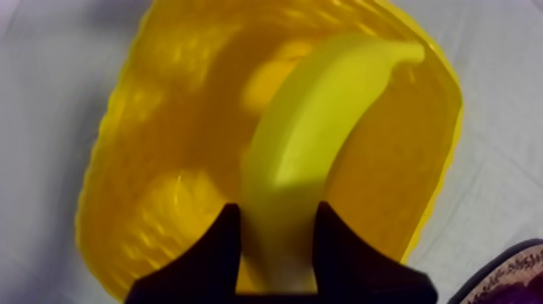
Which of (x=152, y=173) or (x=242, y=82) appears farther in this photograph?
(x=242, y=82)

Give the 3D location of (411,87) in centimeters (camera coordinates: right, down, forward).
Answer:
(9.4, -4.5, 19.1)

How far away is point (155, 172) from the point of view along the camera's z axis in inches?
8.89

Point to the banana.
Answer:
(316, 121)

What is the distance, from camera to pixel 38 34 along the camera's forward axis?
0.841 ft

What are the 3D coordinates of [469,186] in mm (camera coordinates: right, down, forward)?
(213, 34, 285)

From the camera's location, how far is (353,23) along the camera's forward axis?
0.594 feet

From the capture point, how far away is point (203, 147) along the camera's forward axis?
0.836ft

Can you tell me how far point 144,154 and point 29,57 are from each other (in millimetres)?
217

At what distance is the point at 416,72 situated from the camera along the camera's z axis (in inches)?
7.19

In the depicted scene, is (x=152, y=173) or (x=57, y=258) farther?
(x=57, y=258)

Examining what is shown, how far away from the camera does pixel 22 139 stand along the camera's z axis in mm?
262

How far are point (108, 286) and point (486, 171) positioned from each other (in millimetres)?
362

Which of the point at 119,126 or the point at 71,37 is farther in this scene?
the point at 71,37

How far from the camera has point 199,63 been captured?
215 mm

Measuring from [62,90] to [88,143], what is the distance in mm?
65

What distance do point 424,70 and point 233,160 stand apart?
16.5 cm

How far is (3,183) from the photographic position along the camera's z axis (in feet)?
0.858
